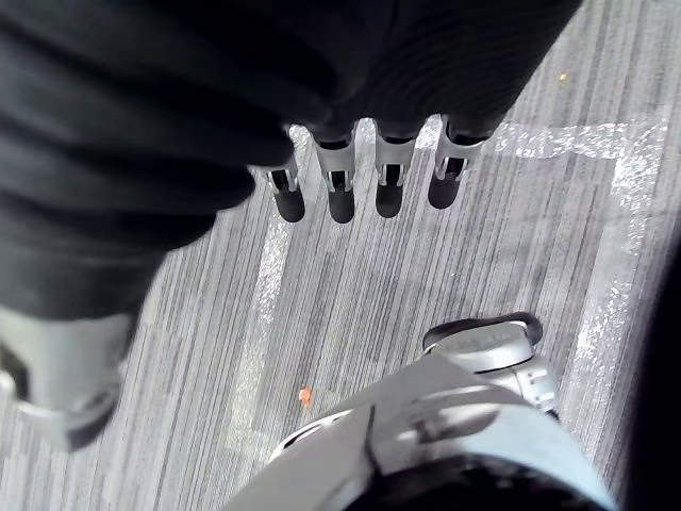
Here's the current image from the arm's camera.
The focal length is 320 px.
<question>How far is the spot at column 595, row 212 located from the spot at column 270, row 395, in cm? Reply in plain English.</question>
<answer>The segment joining the spot at column 595, row 212 and the spot at column 270, row 395 has a length of 65.6cm.</answer>
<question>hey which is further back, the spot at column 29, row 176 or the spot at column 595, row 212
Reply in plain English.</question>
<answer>Comparing the spot at column 29, row 176 with the spot at column 595, row 212, the object at greater depth is the spot at column 595, row 212.</answer>
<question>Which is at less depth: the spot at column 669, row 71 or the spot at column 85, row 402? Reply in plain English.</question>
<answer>Of the spot at column 669, row 71 and the spot at column 85, row 402, the camera is closer to the spot at column 85, row 402.</answer>
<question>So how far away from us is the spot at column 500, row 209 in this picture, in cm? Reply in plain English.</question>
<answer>The distance from the camera to the spot at column 500, row 209 is 54.7cm.</answer>
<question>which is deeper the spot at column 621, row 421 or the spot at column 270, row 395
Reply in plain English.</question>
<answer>In terms of distance to the camera, between the spot at column 621, row 421 and the spot at column 270, row 395 the larger belongs to the spot at column 270, row 395.</answer>
